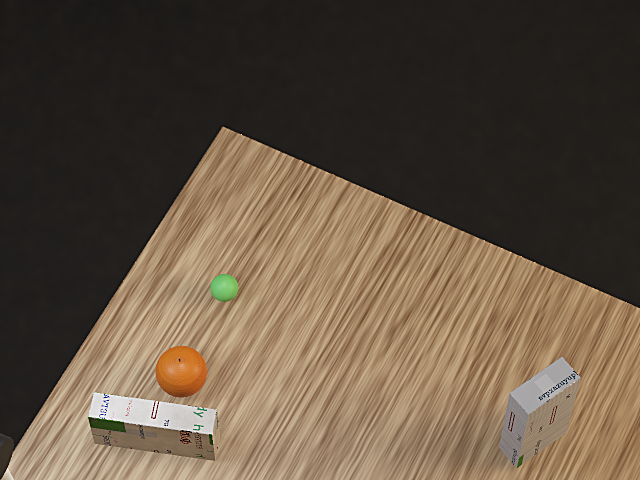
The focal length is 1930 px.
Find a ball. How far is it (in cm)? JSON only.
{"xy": [224, 287], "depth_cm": 271.8}
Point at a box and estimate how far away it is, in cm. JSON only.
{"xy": [539, 412], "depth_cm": 249.4}
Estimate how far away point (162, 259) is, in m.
2.783
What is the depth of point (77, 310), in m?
3.737
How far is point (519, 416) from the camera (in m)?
2.502
